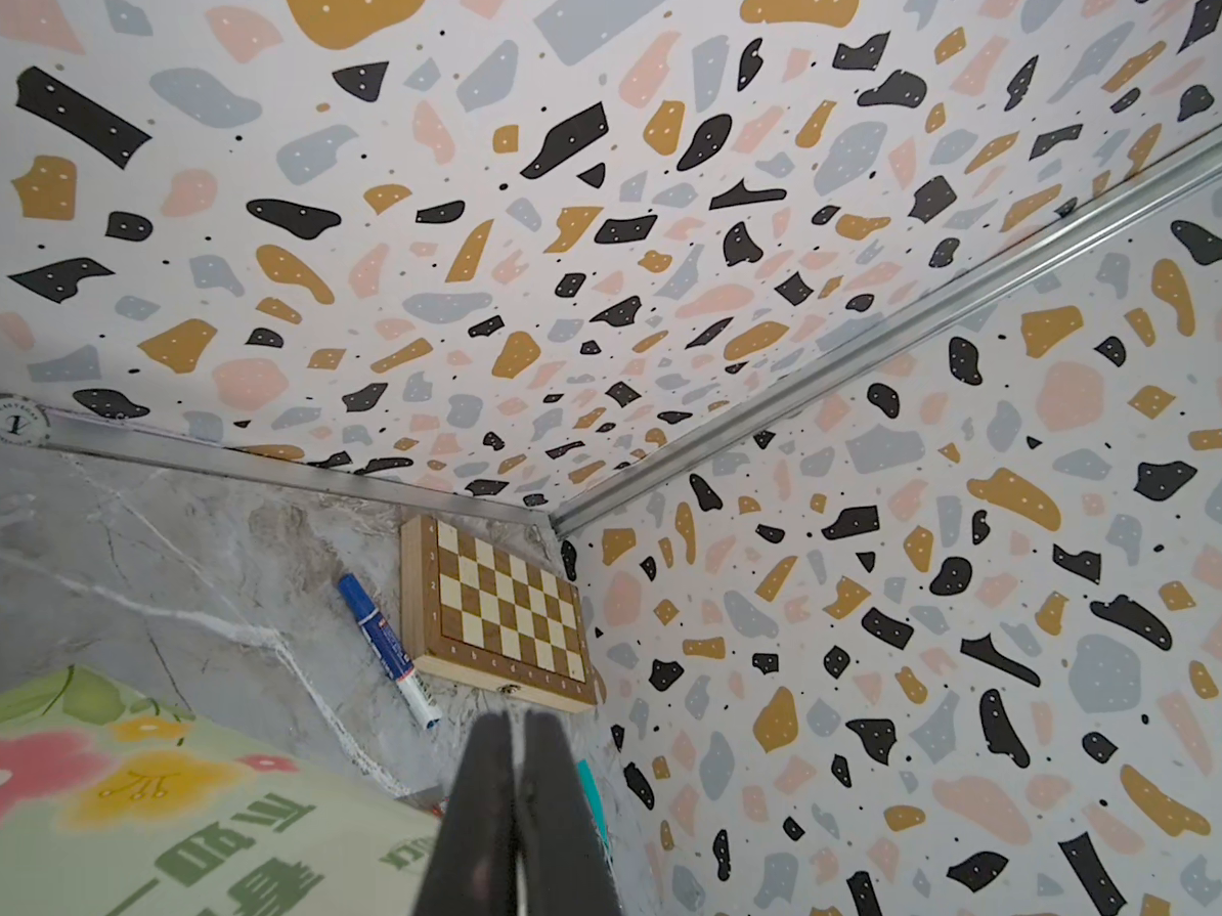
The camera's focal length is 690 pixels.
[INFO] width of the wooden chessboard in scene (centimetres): 13
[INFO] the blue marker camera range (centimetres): 54
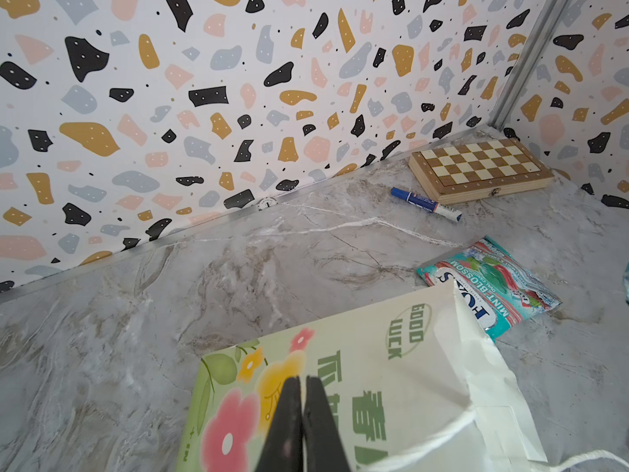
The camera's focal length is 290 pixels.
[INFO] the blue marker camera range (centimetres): 54
